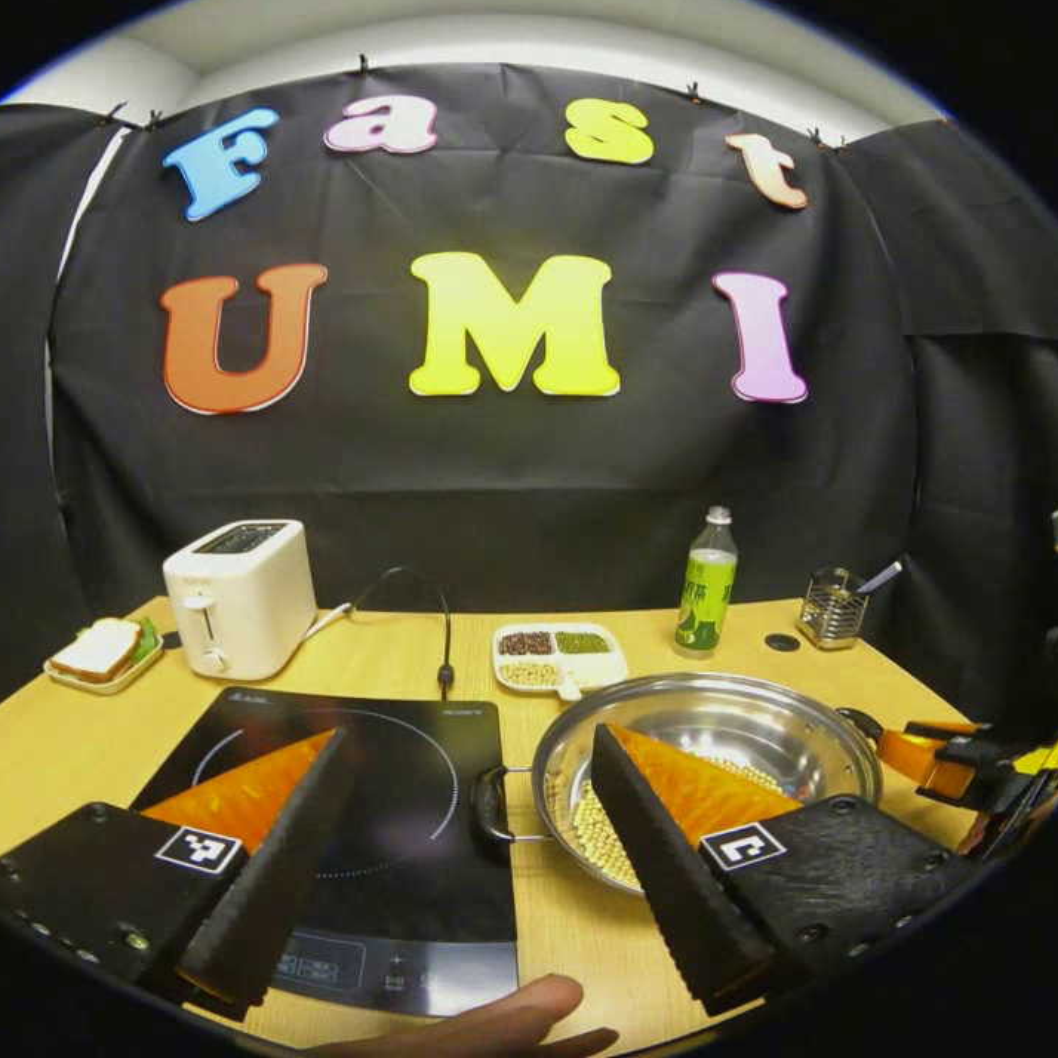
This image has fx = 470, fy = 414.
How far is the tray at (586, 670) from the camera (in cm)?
50.6
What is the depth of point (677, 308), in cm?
68.4
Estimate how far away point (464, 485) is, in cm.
73.4
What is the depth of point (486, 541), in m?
0.745
